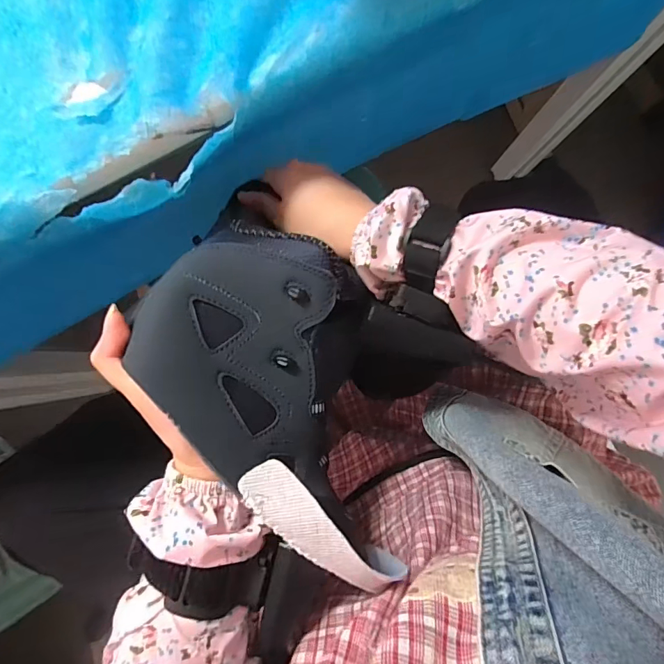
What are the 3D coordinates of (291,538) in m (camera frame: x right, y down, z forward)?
(-0.020, 0.106, 0.225)

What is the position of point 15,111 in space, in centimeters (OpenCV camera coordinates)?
(-17.7, -12.4, 26.0)

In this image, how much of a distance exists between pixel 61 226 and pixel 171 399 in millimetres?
137

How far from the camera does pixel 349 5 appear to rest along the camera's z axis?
259 mm

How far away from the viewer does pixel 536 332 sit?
0.232 m

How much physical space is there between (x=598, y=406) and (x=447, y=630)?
0.155 meters

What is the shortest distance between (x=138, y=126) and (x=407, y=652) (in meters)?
0.286

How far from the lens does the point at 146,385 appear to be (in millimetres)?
229

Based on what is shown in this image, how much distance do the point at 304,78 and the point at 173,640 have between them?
1.066ft

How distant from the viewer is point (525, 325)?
23.3cm

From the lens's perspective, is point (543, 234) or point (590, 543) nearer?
point (590, 543)

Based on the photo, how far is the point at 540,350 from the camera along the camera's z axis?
9.32 inches

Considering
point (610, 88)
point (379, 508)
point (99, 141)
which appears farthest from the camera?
point (610, 88)

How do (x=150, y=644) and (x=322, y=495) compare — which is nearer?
(x=150, y=644)

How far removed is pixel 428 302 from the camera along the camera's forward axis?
0.269 metres

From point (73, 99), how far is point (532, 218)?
26.3 centimetres

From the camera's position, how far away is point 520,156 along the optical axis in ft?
2.741

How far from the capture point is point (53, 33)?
259mm

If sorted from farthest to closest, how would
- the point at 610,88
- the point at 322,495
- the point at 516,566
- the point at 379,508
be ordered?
1. the point at 610,88
2. the point at 379,508
3. the point at 322,495
4. the point at 516,566

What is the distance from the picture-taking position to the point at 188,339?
0.246 metres

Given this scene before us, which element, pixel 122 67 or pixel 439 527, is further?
pixel 439 527

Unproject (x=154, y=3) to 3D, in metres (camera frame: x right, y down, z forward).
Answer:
(-0.100, -0.185, 0.259)

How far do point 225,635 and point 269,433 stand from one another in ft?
0.369
